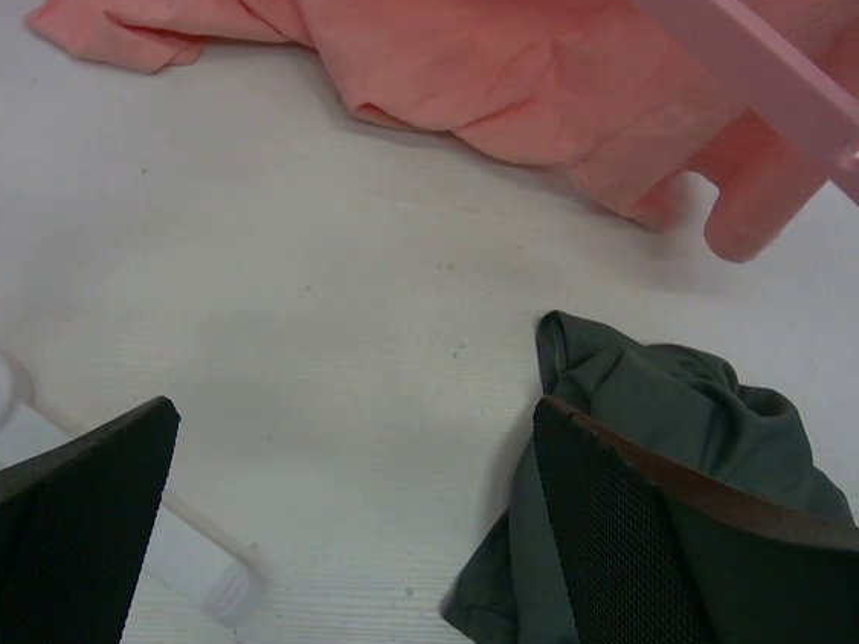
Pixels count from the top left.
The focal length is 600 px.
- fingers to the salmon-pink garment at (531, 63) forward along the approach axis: 31.2 centimetres.
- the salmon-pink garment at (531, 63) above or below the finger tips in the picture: Above.
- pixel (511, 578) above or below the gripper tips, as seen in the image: Below.
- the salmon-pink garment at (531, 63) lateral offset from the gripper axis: Right by 11.0 centimetres.
